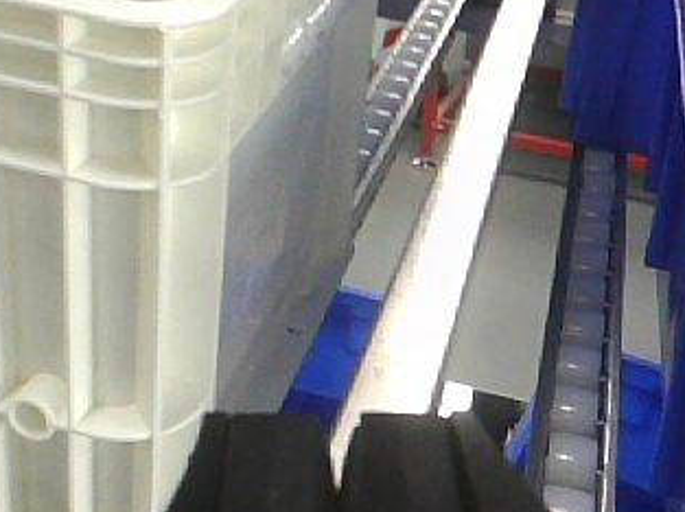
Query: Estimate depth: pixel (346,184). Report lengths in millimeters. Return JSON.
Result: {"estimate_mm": 571}
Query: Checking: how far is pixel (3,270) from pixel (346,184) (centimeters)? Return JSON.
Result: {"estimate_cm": 26.8}
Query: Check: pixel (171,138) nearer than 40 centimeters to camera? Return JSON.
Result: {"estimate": true}
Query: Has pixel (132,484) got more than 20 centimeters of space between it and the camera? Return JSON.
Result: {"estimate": true}
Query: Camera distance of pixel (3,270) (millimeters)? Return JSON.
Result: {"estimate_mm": 327}
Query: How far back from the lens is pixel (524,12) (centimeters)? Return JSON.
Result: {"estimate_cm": 96.4}
